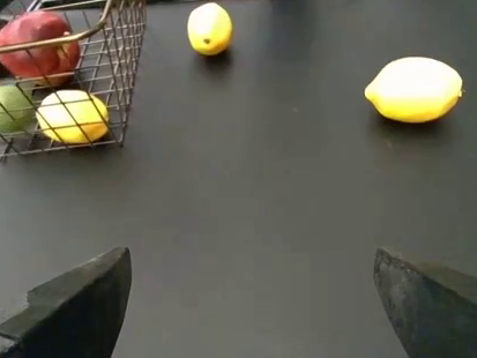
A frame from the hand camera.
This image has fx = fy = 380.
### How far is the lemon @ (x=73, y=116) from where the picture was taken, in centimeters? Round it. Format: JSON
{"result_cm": 35}

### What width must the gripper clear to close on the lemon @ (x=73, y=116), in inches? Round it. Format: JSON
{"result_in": 2}

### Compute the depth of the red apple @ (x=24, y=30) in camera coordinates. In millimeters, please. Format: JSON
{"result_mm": 401}

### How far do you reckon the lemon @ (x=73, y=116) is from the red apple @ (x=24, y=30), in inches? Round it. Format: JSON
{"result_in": 5}

